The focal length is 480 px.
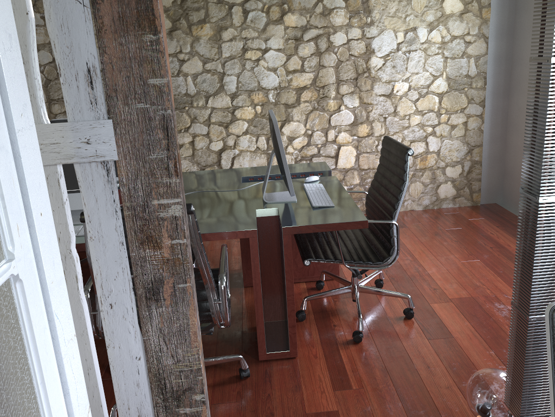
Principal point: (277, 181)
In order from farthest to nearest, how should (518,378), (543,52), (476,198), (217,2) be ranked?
1. (476,198)
2. (217,2)
3. (518,378)
4. (543,52)

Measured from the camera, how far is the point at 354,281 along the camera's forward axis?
2870 mm

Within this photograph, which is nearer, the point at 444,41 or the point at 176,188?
the point at 176,188

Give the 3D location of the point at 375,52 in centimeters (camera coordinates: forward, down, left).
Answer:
(419, -112, -86)

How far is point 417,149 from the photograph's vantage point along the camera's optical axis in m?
4.44

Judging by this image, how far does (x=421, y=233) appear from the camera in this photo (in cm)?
404

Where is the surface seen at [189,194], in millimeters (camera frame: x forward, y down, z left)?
(2965, 77, 544)

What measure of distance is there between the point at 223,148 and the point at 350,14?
1598 millimetres

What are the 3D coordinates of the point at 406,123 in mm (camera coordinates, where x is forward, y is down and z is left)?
(4377, -529, -1174)

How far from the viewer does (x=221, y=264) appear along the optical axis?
2.09 meters

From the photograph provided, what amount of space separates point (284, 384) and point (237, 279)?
118 cm

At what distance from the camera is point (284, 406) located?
2177 mm

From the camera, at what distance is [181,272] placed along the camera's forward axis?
1507 millimetres

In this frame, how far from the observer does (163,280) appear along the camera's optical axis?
59.5 inches

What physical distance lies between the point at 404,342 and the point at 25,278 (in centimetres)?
210

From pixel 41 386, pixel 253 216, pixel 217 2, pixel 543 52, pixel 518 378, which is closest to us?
pixel 41 386

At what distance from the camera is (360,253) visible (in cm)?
267

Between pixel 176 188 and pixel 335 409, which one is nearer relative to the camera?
pixel 176 188

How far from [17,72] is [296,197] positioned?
189cm

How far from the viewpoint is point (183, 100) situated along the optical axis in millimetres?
4198

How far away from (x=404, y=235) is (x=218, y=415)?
2.36m

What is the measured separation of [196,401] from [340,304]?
1533mm

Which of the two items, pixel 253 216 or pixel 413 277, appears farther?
pixel 413 277
